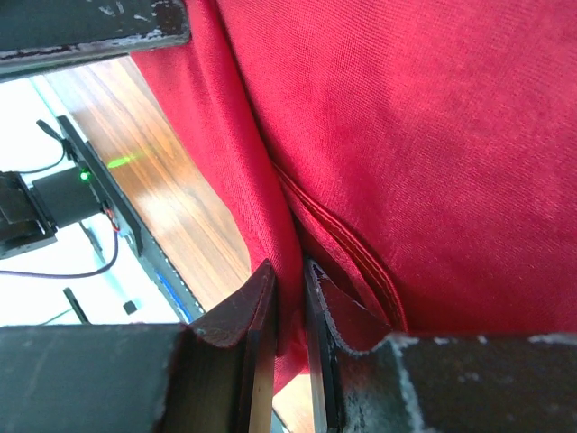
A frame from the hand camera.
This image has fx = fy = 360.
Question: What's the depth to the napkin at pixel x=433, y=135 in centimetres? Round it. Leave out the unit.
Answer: 8

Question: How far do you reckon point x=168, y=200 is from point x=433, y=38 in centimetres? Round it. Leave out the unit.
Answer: 24

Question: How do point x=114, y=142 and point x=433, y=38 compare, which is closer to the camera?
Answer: point x=433, y=38

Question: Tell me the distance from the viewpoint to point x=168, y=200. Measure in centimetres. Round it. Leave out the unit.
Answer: 27

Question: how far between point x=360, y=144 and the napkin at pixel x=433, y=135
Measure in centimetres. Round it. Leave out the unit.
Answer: 2

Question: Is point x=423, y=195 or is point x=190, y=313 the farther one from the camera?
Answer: point x=190, y=313

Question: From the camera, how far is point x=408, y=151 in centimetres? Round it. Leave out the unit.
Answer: 9

